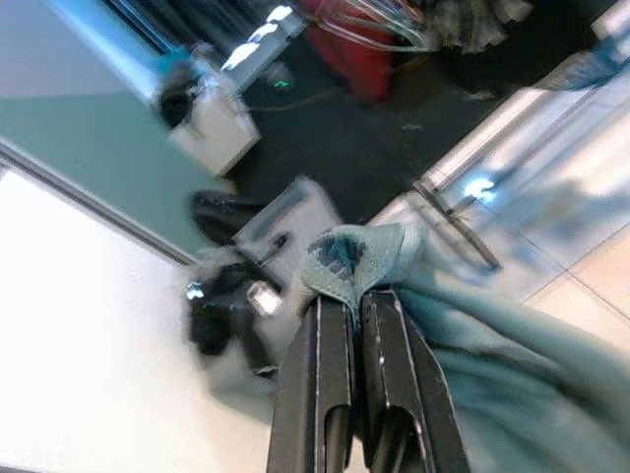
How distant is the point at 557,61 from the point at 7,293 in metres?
1.222

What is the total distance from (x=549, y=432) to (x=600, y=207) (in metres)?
1.087

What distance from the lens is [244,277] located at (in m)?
1.077

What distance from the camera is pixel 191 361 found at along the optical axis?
3.437ft

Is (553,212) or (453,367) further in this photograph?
(553,212)

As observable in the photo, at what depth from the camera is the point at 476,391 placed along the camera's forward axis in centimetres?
10.8

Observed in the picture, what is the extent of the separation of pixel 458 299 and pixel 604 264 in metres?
1.009

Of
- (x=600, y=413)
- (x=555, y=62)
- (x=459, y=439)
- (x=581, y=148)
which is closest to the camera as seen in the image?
(x=459, y=439)

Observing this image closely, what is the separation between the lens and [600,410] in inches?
3.90

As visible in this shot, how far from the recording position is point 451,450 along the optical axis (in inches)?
2.55

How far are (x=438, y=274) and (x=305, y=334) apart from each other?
4.6 centimetres

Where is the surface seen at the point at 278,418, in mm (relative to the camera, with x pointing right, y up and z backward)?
(-7, -32, -68)

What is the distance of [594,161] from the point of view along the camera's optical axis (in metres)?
1.056

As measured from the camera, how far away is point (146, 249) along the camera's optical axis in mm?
1240

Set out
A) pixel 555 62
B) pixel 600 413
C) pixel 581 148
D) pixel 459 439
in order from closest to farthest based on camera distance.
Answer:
1. pixel 459 439
2. pixel 600 413
3. pixel 555 62
4. pixel 581 148

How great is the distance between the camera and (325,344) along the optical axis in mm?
77

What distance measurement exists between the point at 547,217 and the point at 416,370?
44.83 inches

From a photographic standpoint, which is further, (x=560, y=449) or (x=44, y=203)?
(x=44, y=203)

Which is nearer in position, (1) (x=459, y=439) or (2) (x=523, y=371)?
(1) (x=459, y=439)

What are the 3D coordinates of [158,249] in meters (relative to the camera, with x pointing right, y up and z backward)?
(-0.516, -0.048, -1.291)

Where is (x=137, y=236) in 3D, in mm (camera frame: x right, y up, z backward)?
(-572, -3, -1259)

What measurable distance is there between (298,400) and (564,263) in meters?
1.071

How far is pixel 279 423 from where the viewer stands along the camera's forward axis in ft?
0.221
